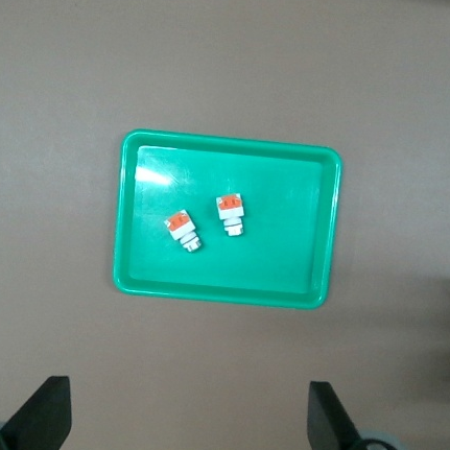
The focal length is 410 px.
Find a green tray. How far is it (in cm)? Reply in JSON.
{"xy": [276, 265], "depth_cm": 65.9}
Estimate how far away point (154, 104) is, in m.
0.629
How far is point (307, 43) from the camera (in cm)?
62.5
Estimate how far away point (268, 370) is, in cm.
67.8
